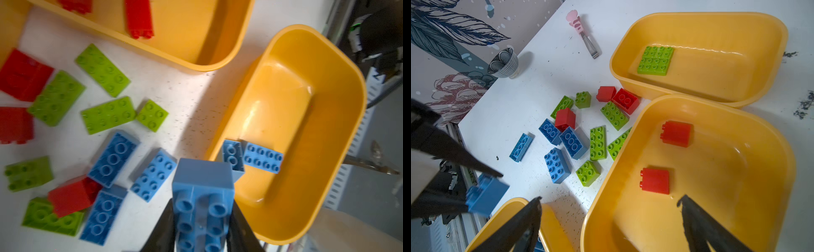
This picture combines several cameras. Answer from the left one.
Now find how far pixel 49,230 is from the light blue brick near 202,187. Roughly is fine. 25 cm
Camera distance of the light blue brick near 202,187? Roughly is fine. 7 cm
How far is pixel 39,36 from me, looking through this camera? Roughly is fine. 18 cm
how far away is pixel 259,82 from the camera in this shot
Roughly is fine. 23 cm
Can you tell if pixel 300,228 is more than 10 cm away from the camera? Yes
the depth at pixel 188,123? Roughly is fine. 22 cm
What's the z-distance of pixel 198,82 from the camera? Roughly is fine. 22 cm
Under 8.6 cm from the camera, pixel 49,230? No
